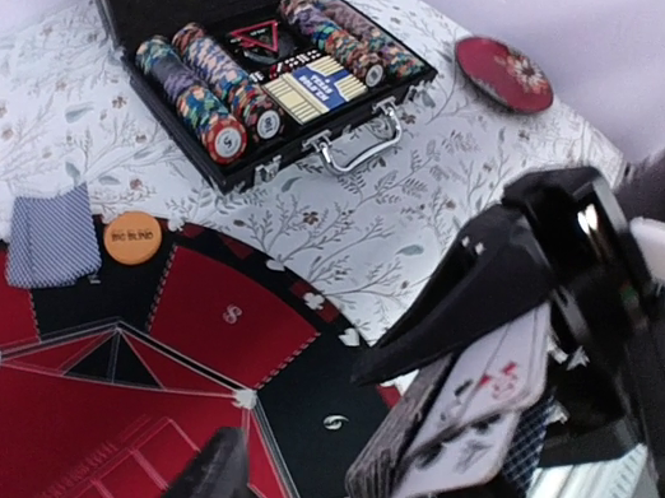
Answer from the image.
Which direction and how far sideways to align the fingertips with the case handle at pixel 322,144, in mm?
It's 18 mm left.
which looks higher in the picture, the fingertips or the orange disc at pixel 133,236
In the picture, the orange disc at pixel 133,236 appears higher than the fingertips.
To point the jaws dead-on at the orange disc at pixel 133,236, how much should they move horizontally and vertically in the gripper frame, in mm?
Go 169 mm left and 59 mm down.
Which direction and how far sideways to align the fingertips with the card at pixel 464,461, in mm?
It's 24 mm right.
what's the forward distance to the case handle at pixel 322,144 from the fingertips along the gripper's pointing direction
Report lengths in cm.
32.5 cm in the pointing direction.
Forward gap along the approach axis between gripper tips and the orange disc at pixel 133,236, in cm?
Estimated 22.7 cm.
